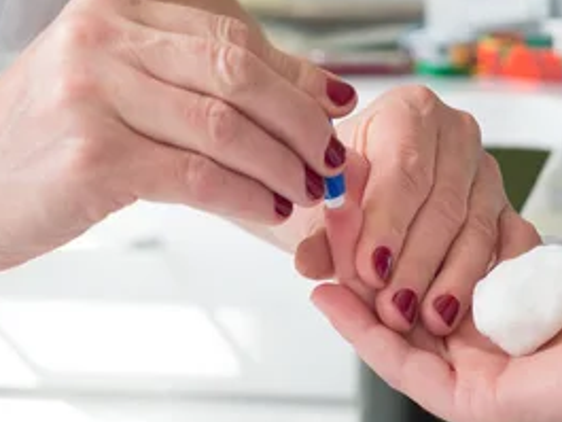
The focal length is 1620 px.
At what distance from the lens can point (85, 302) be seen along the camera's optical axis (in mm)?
1935

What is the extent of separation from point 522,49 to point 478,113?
14 cm

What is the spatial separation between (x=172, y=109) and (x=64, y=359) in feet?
4.24

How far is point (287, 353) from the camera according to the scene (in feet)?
6.15

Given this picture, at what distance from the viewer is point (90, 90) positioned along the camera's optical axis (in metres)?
0.65

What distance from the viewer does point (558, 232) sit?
3.21ft

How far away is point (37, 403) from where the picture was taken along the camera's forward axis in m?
1.92

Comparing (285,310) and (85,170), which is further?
(285,310)

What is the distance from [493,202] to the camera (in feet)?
3.09

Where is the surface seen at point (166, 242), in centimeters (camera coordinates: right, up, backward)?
(-14, -4, -194)

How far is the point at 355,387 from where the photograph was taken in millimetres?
1852

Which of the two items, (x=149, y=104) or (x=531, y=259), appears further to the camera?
(x=531, y=259)

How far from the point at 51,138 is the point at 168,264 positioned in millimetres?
1286

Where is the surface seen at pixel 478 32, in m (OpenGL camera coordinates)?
(0.29, 0.26, -2.37)

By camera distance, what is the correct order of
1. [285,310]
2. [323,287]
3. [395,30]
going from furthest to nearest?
[395,30] → [285,310] → [323,287]

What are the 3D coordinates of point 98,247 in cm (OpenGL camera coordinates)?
(-22, -4, -195)

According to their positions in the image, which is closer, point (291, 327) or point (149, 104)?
point (149, 104)

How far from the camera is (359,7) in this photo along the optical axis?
3246mm

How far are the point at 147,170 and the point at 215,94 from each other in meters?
0.04

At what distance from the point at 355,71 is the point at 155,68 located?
5.01ft

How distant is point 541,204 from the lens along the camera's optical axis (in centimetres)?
107

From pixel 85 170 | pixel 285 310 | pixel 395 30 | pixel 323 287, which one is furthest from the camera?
pixel 395 30

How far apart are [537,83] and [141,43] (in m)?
1.42
